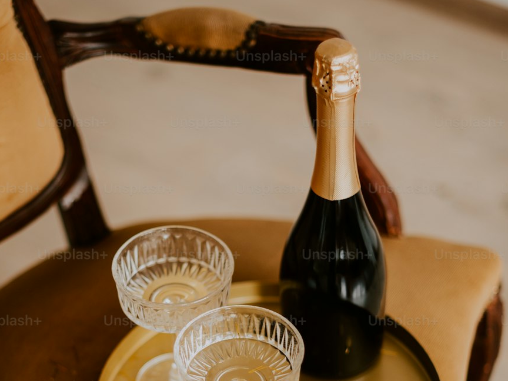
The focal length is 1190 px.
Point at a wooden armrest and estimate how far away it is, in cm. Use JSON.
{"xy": [223, 50], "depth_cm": 108.1}
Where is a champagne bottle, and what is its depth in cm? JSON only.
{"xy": [335, 236], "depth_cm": 95.4}
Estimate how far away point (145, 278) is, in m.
1.042
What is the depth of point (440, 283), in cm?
109.8
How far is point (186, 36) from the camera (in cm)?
108.4
